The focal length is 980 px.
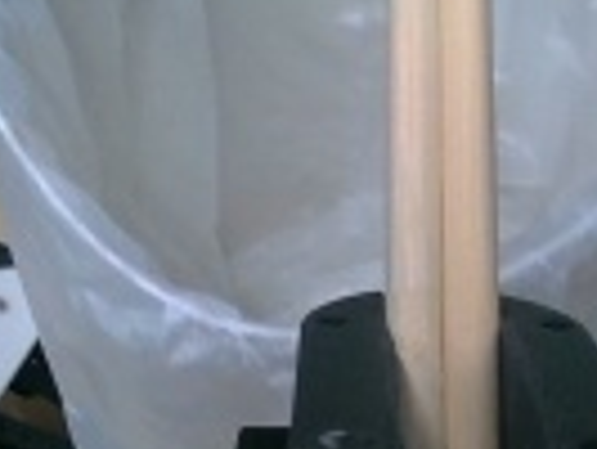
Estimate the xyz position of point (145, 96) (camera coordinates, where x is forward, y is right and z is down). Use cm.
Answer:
(36.0, -5.5, -4.6)

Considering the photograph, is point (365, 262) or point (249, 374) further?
point (365, 262)

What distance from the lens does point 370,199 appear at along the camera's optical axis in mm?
466

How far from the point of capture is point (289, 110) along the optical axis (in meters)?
0.427

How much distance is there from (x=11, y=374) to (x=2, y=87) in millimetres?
117

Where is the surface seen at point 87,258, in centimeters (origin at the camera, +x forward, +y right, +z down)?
(21.9, -4.7, 0.8)

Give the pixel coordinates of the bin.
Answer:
(374, 51)

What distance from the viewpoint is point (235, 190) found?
17.21 inches

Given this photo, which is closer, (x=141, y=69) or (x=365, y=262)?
(x=141, y=69)

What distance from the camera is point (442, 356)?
0.100 meters

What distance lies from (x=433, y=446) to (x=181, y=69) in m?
0.283

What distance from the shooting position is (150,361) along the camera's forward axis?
0.213m

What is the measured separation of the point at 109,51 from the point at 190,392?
155 millimetres

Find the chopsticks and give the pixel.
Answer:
(442, 101)

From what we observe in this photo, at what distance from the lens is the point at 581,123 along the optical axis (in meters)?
0.345

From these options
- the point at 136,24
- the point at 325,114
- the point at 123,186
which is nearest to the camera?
the point at 136,24

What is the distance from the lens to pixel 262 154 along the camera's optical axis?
43.5cm

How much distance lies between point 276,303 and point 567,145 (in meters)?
0.164

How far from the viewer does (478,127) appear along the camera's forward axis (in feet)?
0.389
